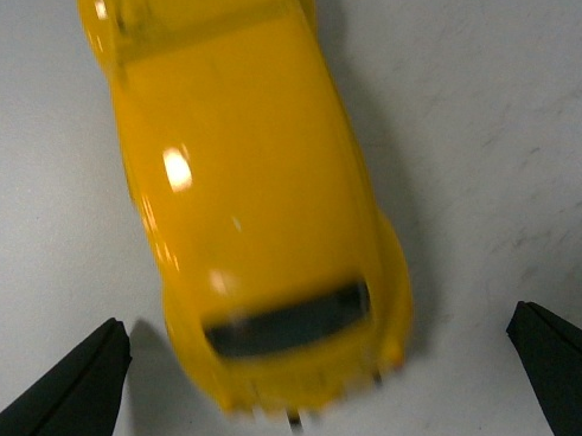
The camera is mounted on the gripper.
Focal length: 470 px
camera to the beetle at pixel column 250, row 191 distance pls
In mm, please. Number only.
74

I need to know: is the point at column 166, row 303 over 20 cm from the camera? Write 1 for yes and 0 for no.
0

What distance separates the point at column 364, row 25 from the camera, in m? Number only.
0.110

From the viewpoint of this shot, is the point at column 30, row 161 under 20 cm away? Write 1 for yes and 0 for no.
1

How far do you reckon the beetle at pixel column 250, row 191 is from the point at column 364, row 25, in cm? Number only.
5.9

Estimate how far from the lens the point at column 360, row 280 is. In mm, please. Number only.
77

